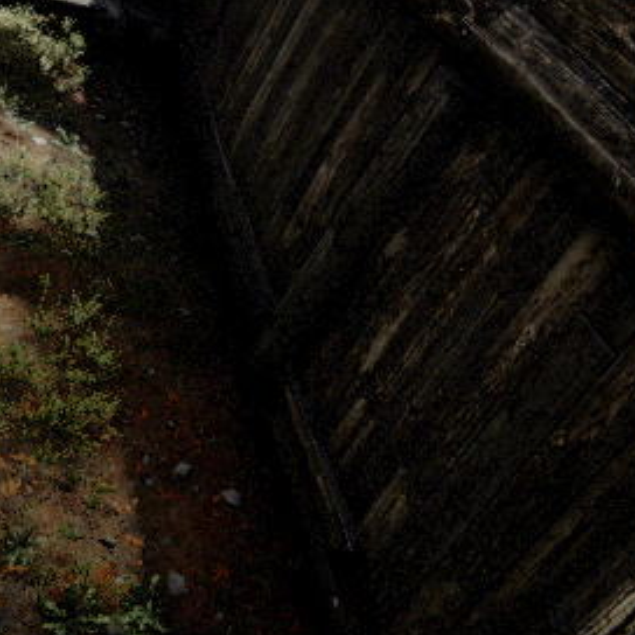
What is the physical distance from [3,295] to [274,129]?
224cm

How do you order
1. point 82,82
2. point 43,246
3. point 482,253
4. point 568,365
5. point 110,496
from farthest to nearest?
point 82,82, point 43,246, point 110,496, point 482,253, point 568,365

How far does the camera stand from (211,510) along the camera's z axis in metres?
4.28

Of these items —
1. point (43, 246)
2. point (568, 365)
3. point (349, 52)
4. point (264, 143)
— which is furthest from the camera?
point (264, 143)

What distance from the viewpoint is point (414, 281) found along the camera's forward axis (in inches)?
149

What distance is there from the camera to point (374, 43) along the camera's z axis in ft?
14.7

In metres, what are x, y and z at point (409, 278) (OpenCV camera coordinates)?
(0.47, -0.21, 3.81)

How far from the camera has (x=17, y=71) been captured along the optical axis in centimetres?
649

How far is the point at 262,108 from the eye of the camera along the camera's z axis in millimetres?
5751

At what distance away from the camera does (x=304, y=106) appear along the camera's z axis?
5137mm

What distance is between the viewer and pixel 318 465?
4.27 m

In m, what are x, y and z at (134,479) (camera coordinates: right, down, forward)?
(-0.97, 0.83, 4.16)

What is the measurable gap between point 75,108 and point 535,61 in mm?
4611

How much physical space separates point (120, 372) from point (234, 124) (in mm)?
2608

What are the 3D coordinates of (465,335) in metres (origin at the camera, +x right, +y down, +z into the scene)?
(0.68, 0.06, 3.43)

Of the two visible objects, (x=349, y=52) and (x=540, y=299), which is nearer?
(x=540, y=299)

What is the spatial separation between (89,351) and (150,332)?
0.53 metres

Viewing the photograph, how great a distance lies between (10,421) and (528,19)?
3.22 metres

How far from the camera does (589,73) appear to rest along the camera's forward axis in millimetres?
2925

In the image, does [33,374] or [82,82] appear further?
[82,82]

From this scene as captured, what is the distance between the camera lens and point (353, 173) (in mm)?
4398

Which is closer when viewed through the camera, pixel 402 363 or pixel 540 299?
pixel 540 299

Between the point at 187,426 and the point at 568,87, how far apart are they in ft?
9.50
